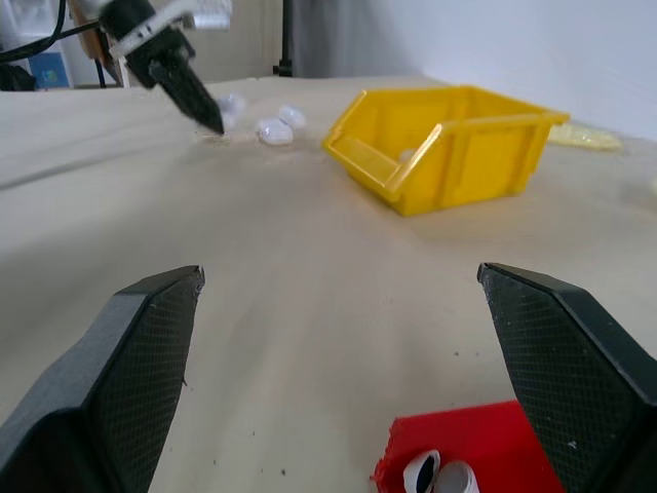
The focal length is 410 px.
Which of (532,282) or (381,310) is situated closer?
(532,282)

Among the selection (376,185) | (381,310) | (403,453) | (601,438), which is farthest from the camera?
(376,185)

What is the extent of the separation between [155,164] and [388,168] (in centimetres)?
24.9

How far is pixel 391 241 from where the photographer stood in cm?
32.7

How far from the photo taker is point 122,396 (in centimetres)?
6.2

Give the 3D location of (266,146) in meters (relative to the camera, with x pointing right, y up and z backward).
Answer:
(-0.068, 0.120, -0.487)

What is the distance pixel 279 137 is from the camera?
1.544ft

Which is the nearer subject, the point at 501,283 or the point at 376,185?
the point at 501,283

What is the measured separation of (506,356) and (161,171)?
39.7 cm

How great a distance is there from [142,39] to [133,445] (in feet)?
1.261

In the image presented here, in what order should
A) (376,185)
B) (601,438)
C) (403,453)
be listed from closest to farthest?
1. (601,438)
2. (403,453)
3. (376,185)

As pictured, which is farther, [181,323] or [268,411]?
[268,411]

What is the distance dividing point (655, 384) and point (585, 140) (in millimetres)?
610

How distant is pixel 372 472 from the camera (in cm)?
16.8

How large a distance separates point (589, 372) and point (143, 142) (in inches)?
19.83

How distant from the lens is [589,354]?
0.208 feet

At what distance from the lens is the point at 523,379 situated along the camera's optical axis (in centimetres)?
8.3

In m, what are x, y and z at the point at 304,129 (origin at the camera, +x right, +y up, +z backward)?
(-0.025, 0.155, -0.542)

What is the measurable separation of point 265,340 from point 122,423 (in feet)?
0.545

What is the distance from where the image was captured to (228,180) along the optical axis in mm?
405

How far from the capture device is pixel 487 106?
1.377 feet

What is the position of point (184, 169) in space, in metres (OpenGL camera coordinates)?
(-0.144, 0.079, -0.420)

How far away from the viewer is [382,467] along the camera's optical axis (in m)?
0.157
